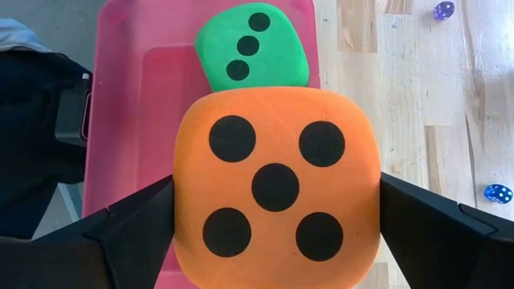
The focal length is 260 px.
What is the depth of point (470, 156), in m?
0.261
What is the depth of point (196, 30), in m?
0.277
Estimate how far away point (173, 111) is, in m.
0.275
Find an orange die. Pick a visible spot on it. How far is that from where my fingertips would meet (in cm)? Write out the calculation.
Where the fingertips would meet: pixel (281, 188), depth ~ 10.9 cm
Orange die: pixel (274, 210), depth ~ 9.6 cm
Ahead = object depth - fingertip depth = 9.6 - 10.9 = -1.3 cm
Right of the fingertips ~ -0.4 cm
Down from the fingertips ~ 0.6 cm
Straight-line distance = sqrt(ahead**2 + right**2 + down**2) = sqrt((-1.3)**2 + (-0.4)**2 + 0.6**2) = 1.5 cm
